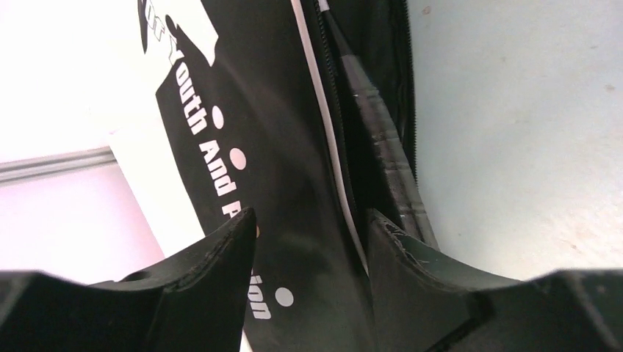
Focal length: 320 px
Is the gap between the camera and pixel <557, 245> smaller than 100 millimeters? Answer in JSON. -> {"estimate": false}
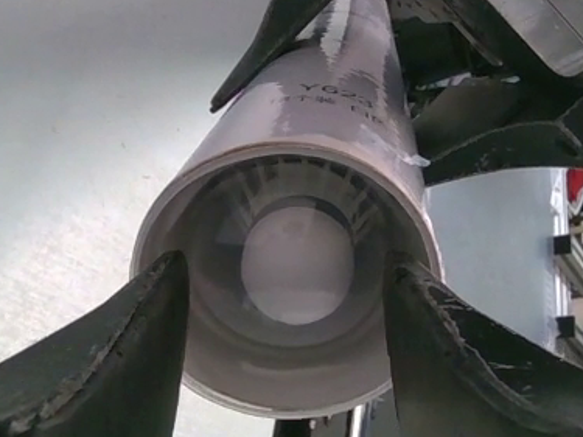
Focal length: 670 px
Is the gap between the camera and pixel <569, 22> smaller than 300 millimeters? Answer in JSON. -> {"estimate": true}
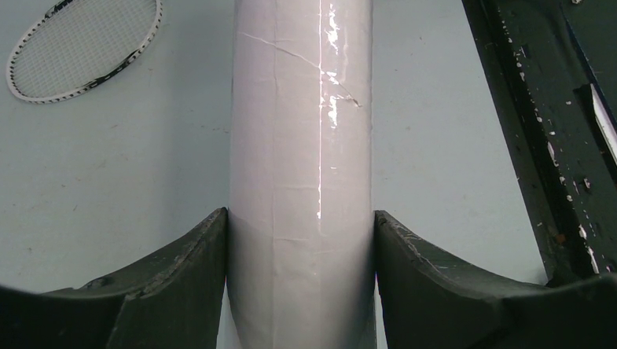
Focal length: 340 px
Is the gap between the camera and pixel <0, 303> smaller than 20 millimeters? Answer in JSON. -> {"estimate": false}
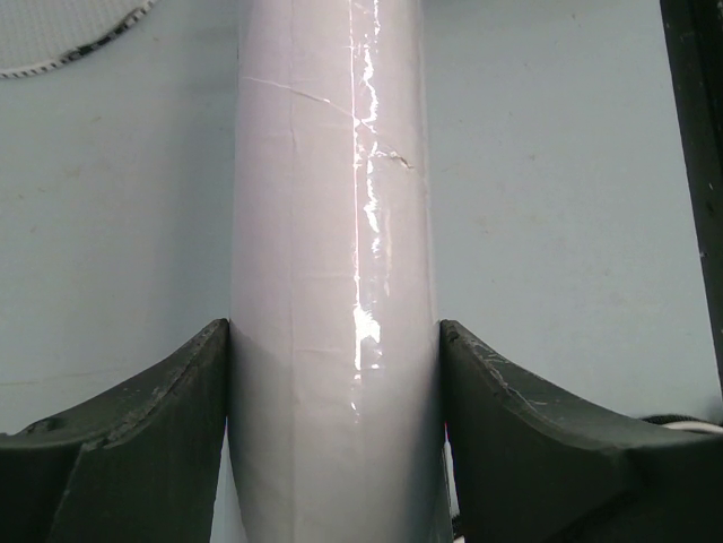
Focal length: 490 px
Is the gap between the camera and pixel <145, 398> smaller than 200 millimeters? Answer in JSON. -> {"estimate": true}
